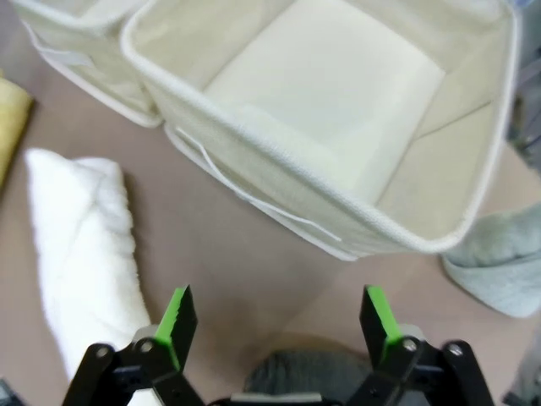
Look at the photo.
In this image, the depth of the spot at [481, 326] is roughly 0.281 metres.
In this image, the depth of the spot at [523, 194] is roughly 0.313 metres.
In this image, the depth of the spot at [139, 101] is roughly 0.232 metres.
In this image, the depth of the spot at [387, 179] is roughly 0.283 metres.
In this image, the depth of the spot at [368, 123] is roughly 0.289 metres.
